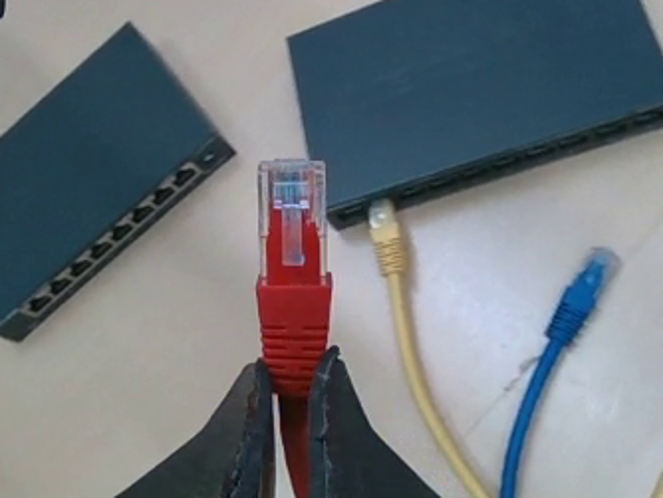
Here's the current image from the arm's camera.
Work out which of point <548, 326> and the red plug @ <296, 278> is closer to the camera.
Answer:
the red plug @ <296, 278>
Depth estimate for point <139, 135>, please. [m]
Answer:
0.40 m
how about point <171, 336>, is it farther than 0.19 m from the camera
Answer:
yes
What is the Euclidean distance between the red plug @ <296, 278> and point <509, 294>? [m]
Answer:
0.21 m
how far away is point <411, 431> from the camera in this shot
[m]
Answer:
0.33 m
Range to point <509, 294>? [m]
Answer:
0.34 m
